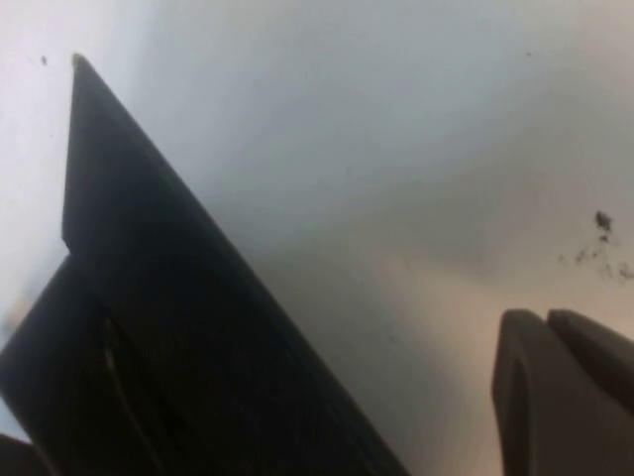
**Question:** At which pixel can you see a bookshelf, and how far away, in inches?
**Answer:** This image doesn't seem to have a bookshelf in it.

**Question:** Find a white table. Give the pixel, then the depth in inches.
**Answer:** (396, 149), 7 inches

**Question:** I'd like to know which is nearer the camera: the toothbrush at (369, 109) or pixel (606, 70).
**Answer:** There isn't a toothbrush in this view.

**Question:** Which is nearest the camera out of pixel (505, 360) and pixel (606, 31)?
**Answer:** Pixel (505, 360)

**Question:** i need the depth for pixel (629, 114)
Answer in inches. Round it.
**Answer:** Approx. 5 inches

